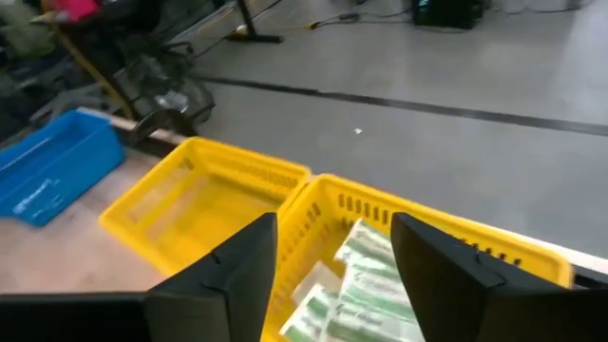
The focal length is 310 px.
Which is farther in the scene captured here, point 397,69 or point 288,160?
point 397,69

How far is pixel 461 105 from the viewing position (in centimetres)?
164.9

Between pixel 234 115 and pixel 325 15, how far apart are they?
159.4 centimetres

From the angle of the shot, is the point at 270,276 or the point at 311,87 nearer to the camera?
the point at 270,276

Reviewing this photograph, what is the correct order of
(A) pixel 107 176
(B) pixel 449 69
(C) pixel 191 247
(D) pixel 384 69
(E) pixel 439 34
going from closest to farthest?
(C) pixel 191 247, (A) pixel 107 176, (B) pixel 449 69, (D) pixel 384 69, (E) pixel 439 34

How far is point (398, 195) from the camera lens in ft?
4.38

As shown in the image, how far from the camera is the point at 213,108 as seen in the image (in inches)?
87.13

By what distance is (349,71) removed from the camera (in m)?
2.16

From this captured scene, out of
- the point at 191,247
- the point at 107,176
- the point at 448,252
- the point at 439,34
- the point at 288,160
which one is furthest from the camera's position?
the point at 439,34

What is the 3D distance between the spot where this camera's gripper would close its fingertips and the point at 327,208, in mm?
128

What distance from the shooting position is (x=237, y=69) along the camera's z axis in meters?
2.59

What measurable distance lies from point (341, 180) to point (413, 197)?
1175mm

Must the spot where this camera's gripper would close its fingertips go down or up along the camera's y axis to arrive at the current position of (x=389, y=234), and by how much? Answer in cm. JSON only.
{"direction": "down", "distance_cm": 2.5}

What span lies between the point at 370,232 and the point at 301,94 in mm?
1958

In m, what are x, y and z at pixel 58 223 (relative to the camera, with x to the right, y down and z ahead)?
(-0.292, 0.062, 0.354)

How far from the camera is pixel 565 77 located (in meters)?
1.62

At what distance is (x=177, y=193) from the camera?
0.30 meters

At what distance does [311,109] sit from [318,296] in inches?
71.30

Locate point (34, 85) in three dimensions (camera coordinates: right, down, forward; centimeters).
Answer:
(-219.5, -67.5, 242.7)

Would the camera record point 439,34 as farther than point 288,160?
Yes

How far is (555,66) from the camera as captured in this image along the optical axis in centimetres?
170.4

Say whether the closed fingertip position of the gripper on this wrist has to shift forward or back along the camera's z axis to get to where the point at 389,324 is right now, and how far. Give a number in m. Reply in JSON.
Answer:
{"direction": "forward", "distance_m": 0.055}

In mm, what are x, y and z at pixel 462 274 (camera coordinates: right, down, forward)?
(32, 22, 65)

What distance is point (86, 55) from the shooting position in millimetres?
1942

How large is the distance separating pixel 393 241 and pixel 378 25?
2.84 metres

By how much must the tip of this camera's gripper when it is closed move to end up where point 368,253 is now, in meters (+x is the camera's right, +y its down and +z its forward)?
(0.027, 0.035, 0.091)

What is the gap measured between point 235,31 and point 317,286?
336.1cm
